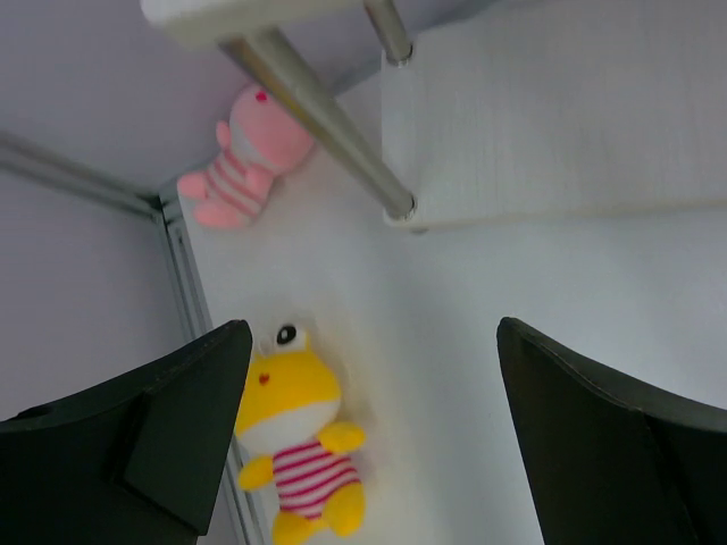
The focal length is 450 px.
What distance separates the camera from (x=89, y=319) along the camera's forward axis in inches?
18.85

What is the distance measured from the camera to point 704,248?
0.380 meters

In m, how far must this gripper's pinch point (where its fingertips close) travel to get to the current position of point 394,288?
0.323

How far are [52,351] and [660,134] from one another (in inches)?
22.84

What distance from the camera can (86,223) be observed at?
53.0cm

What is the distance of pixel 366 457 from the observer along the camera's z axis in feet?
1.488

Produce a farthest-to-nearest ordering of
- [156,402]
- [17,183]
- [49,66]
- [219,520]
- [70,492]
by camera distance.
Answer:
[219,520], [17,183], [49,66], [156,402], [70,492]

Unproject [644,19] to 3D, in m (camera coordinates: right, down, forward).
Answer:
(0.235, -0.216, 0.374)

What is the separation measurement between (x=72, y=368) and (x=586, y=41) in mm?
575

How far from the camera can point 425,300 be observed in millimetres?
458

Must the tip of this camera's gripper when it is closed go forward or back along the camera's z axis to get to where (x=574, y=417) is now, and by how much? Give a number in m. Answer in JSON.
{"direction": "back", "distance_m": 0.057}

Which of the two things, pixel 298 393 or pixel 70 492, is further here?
pixel 298 393

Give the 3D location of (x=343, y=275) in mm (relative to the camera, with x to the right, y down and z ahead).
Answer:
(-29, 2, 494)

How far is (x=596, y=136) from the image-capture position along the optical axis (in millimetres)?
370

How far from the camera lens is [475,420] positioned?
42.3 centimetres

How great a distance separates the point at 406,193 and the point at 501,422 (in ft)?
0.758

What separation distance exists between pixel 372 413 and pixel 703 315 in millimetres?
314

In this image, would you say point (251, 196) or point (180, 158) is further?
point (180, 158)

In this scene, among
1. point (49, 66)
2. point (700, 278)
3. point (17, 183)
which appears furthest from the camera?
point (17, 183)

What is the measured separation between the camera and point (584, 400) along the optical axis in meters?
0.087

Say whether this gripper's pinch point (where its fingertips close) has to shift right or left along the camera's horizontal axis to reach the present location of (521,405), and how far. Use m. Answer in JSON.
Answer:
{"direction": "right", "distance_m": 0.042}

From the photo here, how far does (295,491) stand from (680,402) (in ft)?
1.263

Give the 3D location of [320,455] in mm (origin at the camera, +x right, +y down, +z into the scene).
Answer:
(-45, 168, 407)

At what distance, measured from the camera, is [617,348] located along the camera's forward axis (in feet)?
1.284

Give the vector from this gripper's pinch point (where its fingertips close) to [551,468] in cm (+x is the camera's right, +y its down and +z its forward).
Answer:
(4.2, 2.7, -4.5)

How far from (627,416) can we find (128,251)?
0.618 m

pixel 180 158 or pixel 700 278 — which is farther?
pixel 180 158
